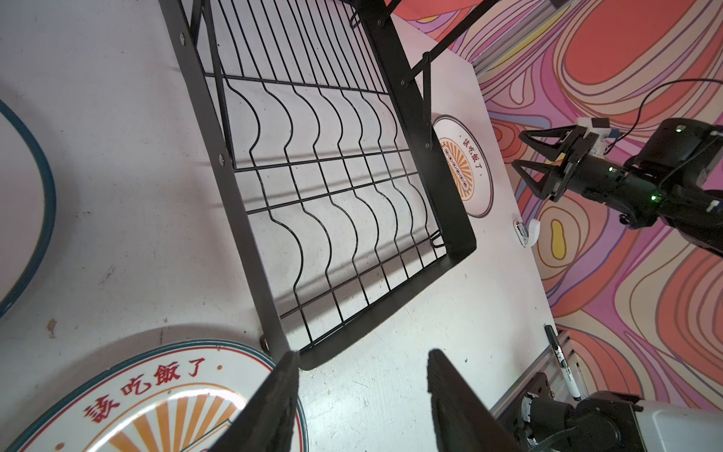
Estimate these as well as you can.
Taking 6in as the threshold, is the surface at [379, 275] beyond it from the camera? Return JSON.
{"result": true}
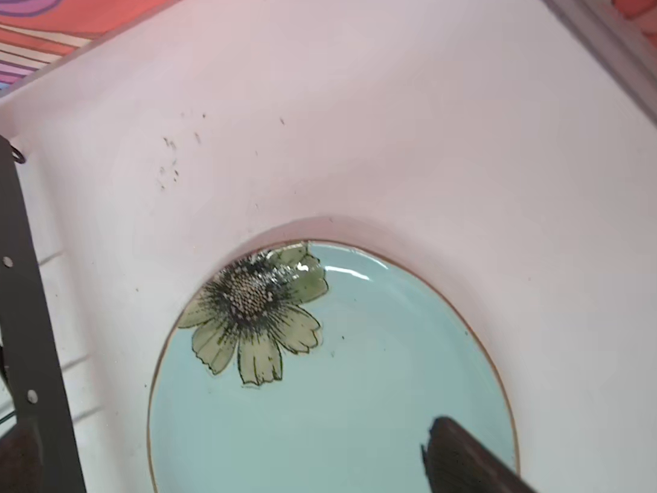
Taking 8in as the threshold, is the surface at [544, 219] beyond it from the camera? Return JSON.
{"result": true}
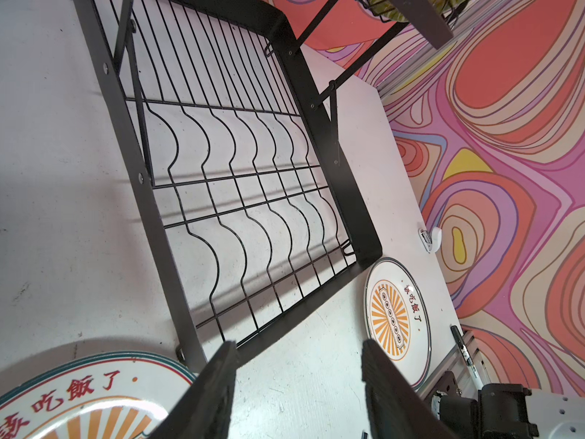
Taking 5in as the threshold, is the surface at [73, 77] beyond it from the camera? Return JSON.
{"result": true}
